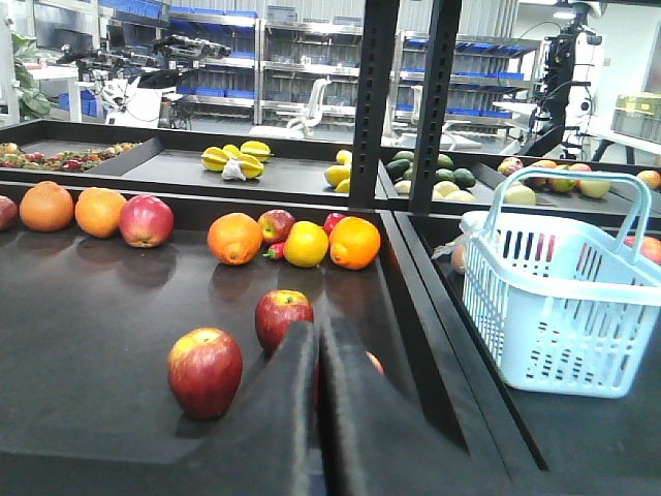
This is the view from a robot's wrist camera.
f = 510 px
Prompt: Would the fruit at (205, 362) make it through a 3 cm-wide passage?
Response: no

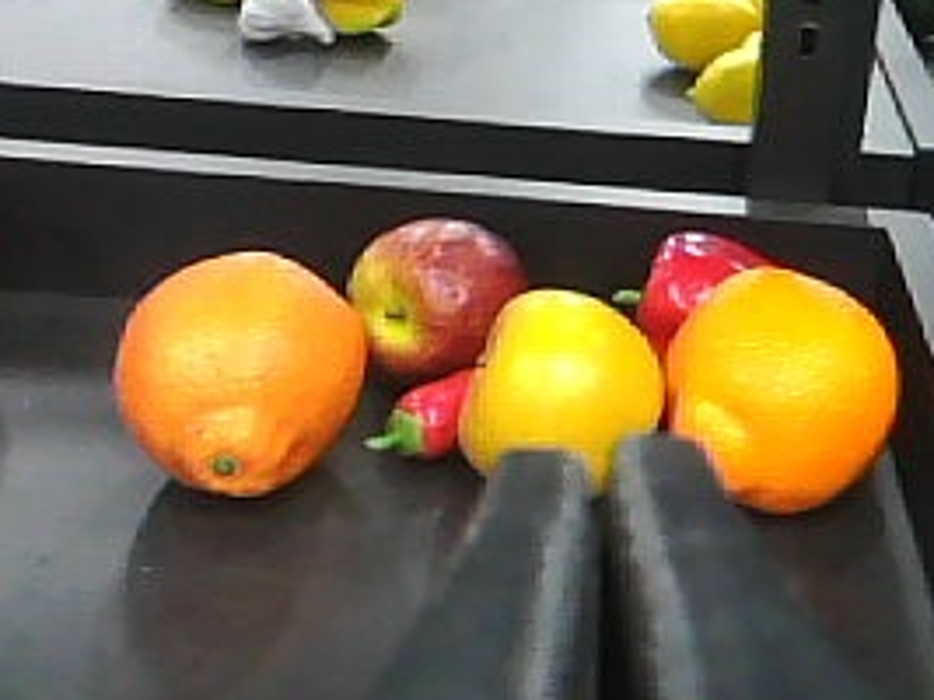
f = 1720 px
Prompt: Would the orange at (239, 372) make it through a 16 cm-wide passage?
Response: yes

